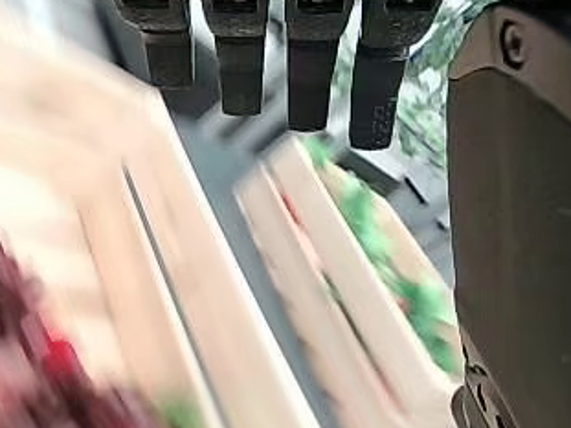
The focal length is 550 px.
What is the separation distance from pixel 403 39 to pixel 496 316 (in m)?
0.077

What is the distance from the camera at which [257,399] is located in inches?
15.11

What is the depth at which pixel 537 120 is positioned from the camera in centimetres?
6.6

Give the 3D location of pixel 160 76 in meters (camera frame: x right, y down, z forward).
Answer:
(-0.035, -0.039, 0.153)

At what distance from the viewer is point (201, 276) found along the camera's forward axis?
417mm

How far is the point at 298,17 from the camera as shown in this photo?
0.426 ft

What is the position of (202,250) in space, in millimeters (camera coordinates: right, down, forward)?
(-62, 26, 420)

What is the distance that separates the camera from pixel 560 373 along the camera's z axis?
0.076 metres

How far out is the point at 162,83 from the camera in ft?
0.517

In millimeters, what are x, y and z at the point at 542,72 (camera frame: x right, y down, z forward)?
(29, -16, 62)

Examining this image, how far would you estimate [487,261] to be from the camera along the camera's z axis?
0.280 ft

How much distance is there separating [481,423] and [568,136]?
0.205ft

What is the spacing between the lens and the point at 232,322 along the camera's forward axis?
40.2 centimetres

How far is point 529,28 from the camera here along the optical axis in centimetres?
6.2

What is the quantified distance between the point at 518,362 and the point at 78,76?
1.263 ft
